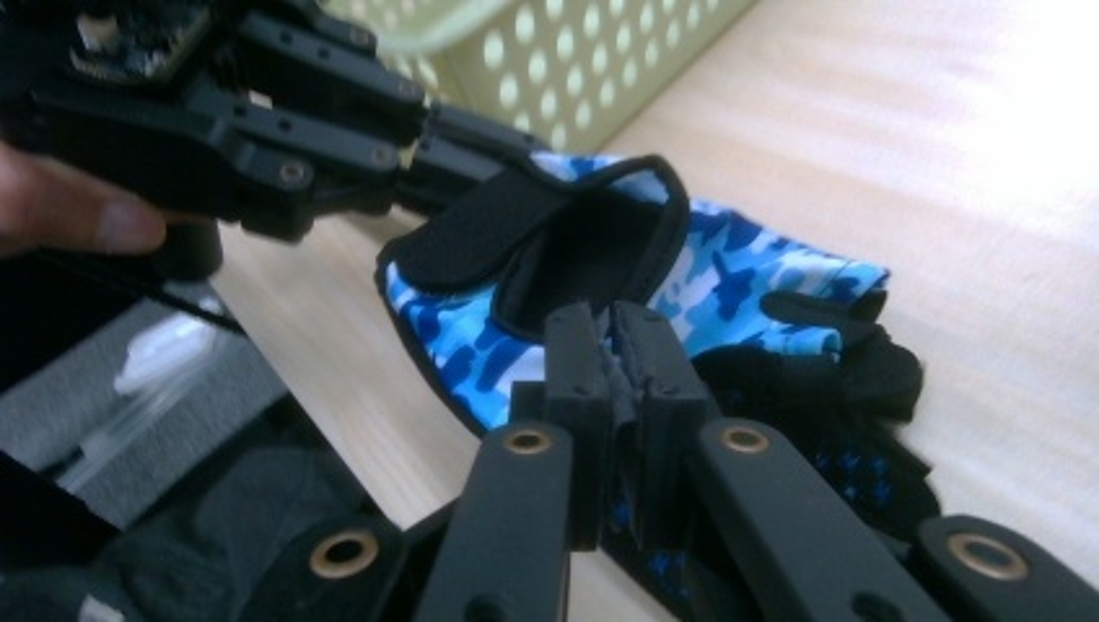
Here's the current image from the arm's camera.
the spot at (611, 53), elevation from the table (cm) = 3.8
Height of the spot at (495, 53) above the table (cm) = 6.9
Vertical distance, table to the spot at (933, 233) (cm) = 0.0
